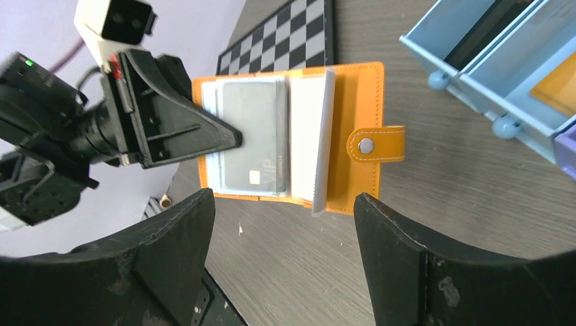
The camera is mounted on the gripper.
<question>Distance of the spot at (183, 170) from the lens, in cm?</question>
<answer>About 69.8 cm.</answer>
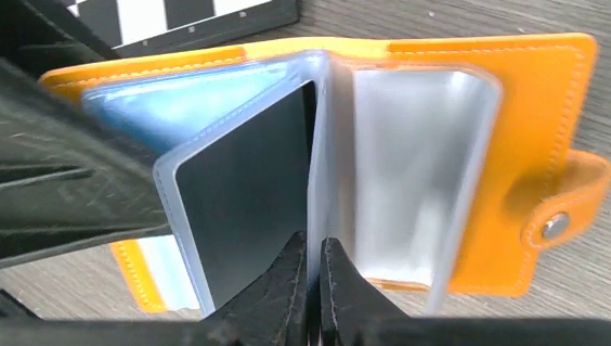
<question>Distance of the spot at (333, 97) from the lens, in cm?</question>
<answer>About 13.4 cm.</answer>
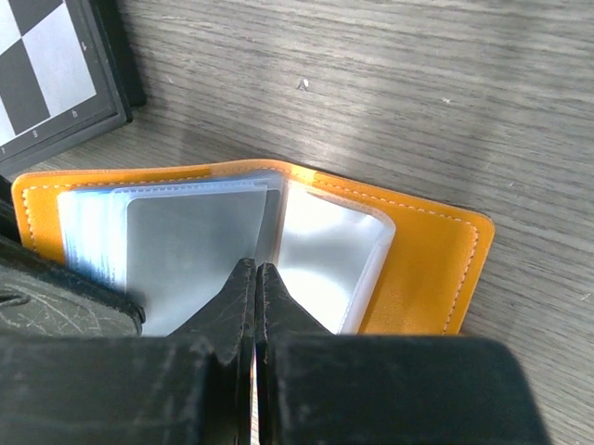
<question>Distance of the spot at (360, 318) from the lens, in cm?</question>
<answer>About 14.9 cm.</answer>
